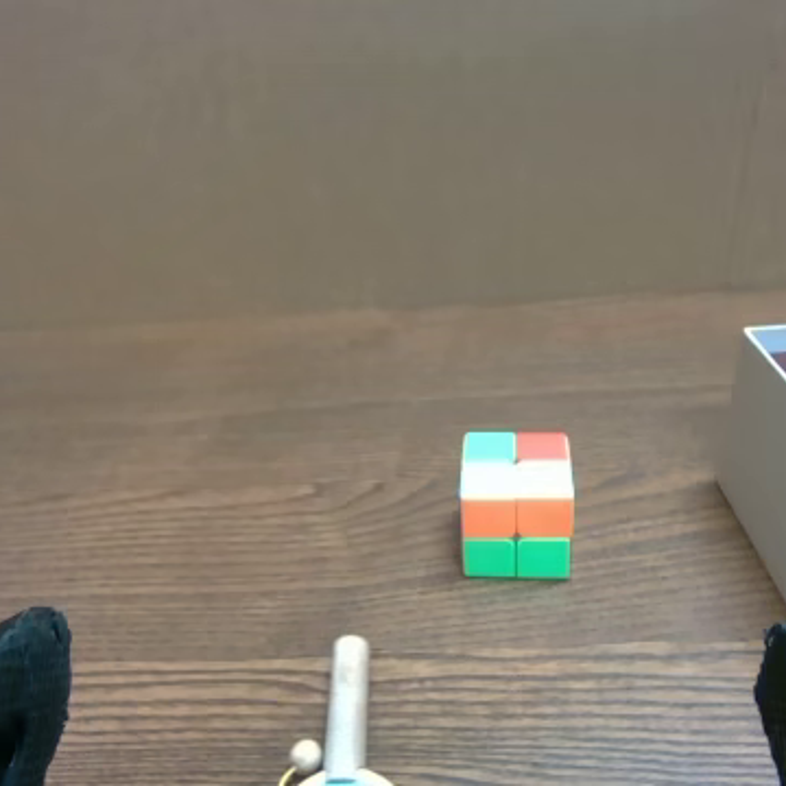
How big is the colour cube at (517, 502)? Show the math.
Real span ≈ 6.7 cm
Endpoints: (517, 433), (517, 577)
Span in the image = 577 − 433 = 144 px
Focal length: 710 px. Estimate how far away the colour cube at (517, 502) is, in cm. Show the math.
Distance from the camera = focal length × real span / span in the image = 710 × 6.7 / 144 = 33.0 cm
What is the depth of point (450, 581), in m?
0.332
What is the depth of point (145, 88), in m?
0.521
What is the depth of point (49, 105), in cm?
52.8
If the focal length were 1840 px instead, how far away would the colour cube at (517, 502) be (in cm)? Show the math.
Distance from the camera = focal length × real span / span in the image = 1840 × 6.7 / 144 = 85.6 cm
